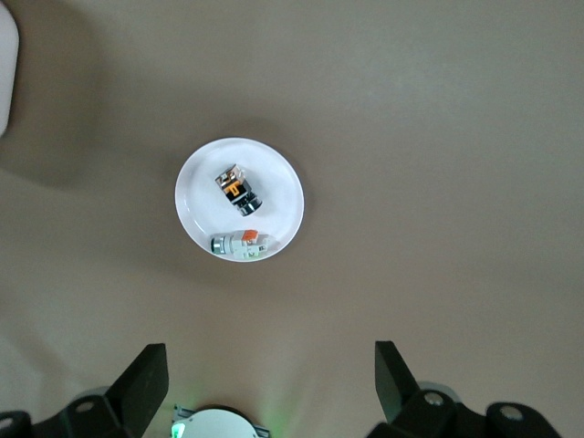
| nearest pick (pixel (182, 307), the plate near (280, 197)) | plate near (280, 197) |
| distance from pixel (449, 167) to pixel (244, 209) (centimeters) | 28.8 |
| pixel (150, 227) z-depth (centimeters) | 54.0 |
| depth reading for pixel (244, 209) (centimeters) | 48.9 |
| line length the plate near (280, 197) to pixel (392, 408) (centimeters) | 40.0 |
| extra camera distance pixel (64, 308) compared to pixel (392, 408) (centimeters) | 48.1 |
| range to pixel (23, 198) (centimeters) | 53.4 |
